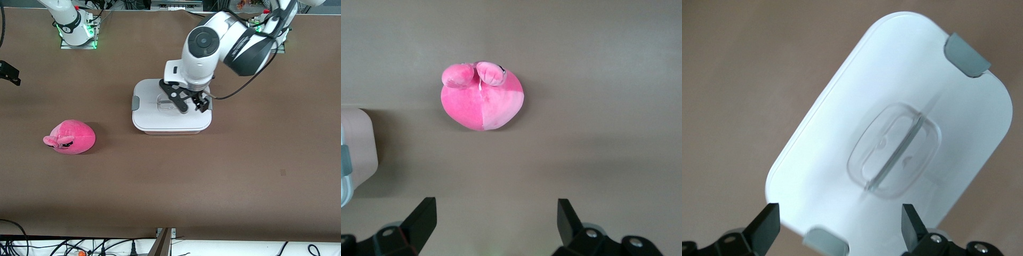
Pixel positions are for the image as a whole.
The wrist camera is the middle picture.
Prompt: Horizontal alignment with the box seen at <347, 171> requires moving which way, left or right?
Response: left

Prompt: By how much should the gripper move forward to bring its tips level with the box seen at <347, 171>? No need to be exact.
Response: 10 in forward.

